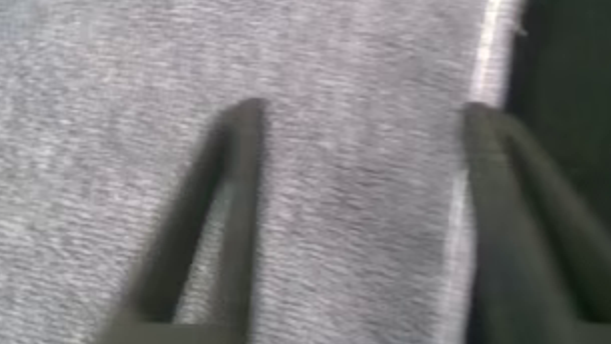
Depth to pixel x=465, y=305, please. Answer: Around 16.3 cm.
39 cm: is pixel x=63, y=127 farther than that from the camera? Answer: No.
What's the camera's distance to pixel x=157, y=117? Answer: Around 17.1 cm.
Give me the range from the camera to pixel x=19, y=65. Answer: Around 17.7 cm.
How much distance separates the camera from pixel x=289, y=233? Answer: Around 16.6 cm.
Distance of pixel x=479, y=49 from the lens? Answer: Around 16.2 cm.
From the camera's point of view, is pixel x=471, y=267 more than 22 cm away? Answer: No.
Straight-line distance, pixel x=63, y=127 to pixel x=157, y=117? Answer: Around 2.6 cm.
